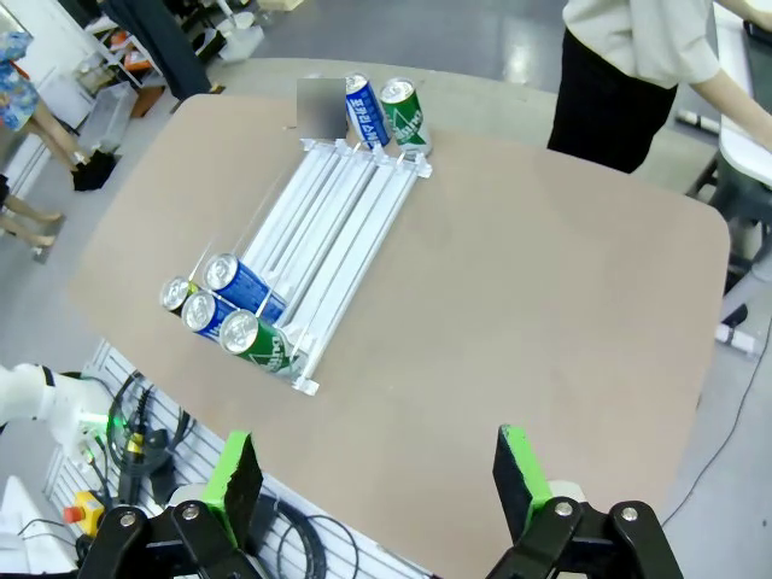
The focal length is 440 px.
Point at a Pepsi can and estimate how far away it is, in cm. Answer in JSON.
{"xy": [229, 278], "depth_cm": 50.4}
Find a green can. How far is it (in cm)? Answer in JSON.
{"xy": [401, 103], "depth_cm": 55.6}
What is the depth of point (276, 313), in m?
0.61
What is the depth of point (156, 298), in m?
0.73
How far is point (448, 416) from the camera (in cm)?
51.5
